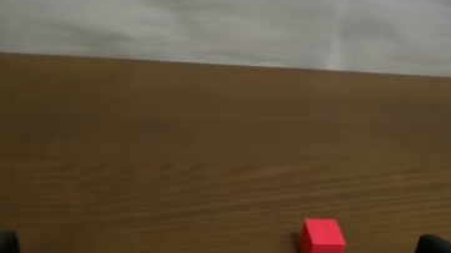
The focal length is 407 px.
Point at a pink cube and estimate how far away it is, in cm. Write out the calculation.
Position in the image: (323, 241)
Edge pixels: (300, 242), (345, 242)
Apparent span = 345 - 300 = 45 px
Actual span ~ 3.4 cm
Depth = focal length * actual span / apparent span = 407 * 3.4 / 45 = 30.8 cm
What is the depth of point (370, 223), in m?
0.36
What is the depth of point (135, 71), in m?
0.60
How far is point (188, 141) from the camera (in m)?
0.45
